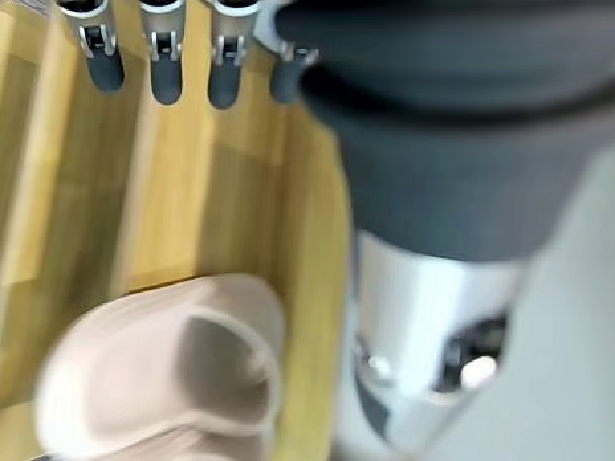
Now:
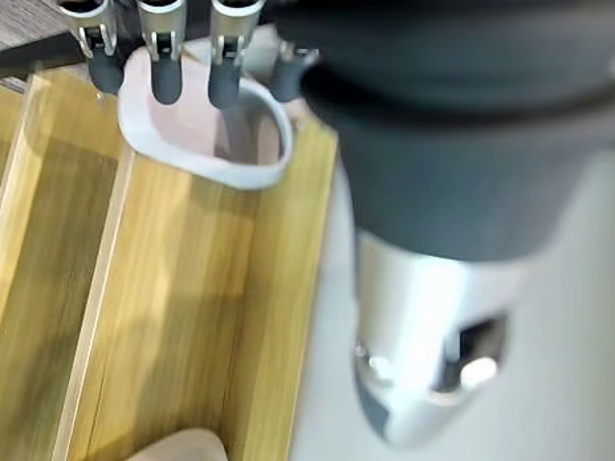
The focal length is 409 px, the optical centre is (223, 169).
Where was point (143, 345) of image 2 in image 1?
[193, 186]
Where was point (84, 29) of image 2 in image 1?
on the gripper
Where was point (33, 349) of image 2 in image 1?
[81, 234]
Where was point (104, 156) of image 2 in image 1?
[132, 57]
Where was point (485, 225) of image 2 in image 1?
on the gripper
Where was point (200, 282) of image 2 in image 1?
[239, 144]
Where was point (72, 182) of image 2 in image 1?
hidden
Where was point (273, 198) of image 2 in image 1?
hidden
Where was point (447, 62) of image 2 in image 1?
on the gripper
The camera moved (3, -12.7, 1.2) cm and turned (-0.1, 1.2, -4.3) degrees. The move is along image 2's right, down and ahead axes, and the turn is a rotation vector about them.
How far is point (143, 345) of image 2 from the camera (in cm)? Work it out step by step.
Match in image 1: (193, 186)
Lens distortion: small
Without the rotation = (193, 186) rotated by (0.1, -1.2, 4.3) degrees = (183, 183)
Shift in y = 183 - 345 = -162 px
Pixels from centre = 183 - 169 = 14 px
Depth = (focal length * move down - pixels from centre * move ahead) / shift = (409 * (-12.7) - 14 * 1.2) / (-162) = (-5194.3 - 16.8) / (-162) = -5211.1 / (-162) = 32.2 cm
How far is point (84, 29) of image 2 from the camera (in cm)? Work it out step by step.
Match in image 1: it moves with the camera, so can't triangulate
Depth: about 13.7 cm
